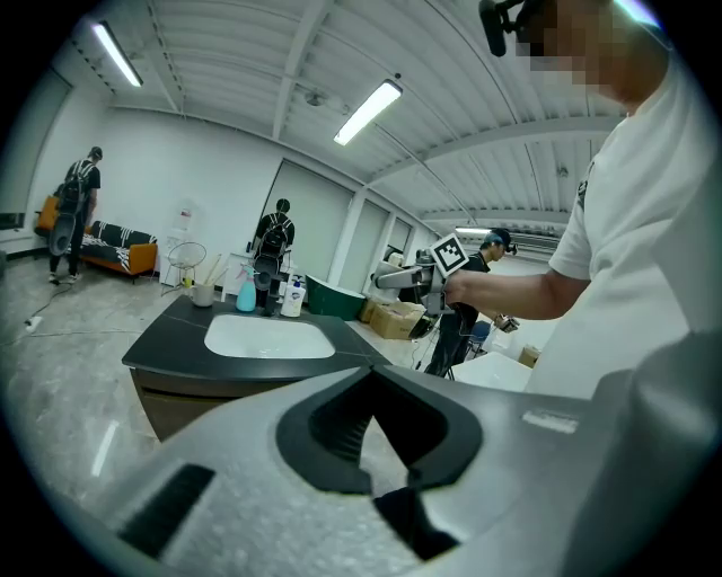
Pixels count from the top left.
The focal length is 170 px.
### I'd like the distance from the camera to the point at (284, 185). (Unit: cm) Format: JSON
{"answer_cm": 274}

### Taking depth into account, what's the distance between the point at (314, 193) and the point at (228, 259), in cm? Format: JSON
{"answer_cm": 201}

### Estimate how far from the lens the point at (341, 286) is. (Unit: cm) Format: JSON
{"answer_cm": 386}

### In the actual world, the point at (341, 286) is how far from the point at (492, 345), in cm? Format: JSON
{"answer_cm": 367}

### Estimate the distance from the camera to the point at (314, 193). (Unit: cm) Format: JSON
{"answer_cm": 305}

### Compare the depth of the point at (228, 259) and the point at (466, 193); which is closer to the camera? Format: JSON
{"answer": "point at (228, 259)"}

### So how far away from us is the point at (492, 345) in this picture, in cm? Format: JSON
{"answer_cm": 313}

